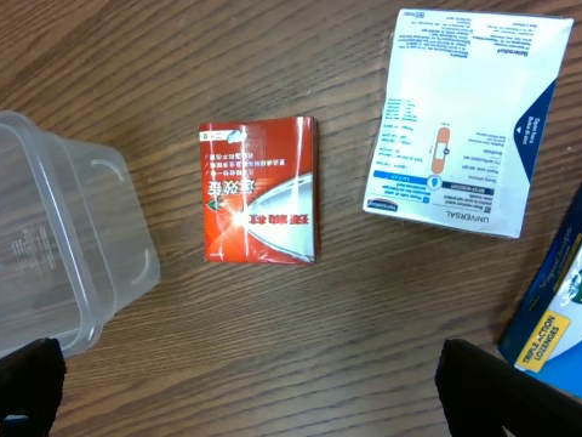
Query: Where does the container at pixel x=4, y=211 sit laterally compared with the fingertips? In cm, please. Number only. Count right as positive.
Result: -20.6
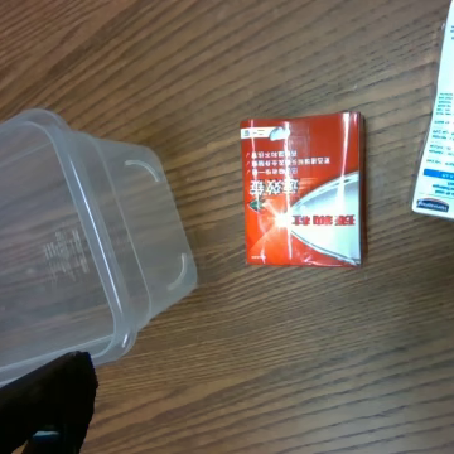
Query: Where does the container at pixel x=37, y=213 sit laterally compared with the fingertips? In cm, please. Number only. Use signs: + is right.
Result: -20.3
